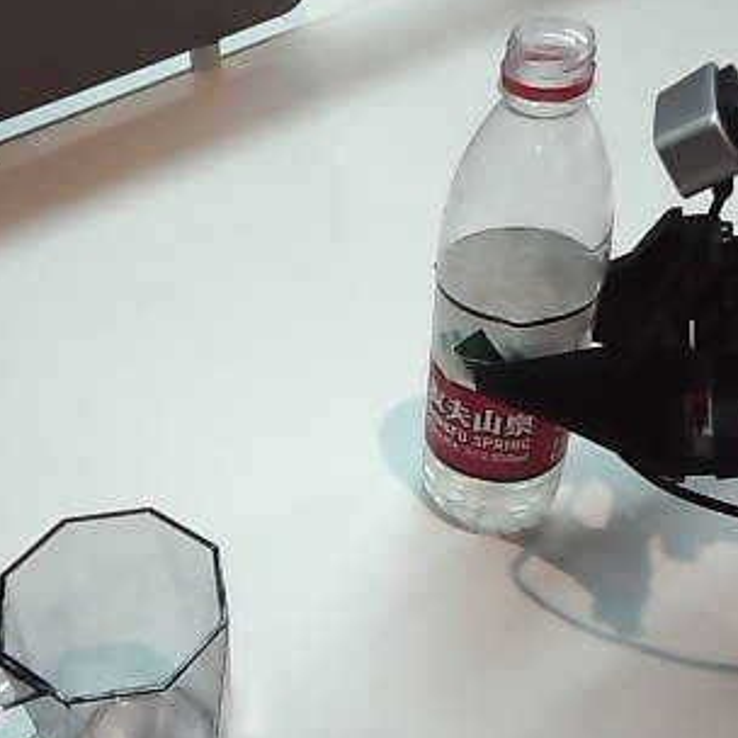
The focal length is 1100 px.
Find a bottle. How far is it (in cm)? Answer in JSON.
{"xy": [530, 205], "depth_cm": 39.3}
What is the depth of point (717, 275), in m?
0.40
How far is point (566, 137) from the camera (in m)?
0.38
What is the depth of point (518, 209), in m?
0.40
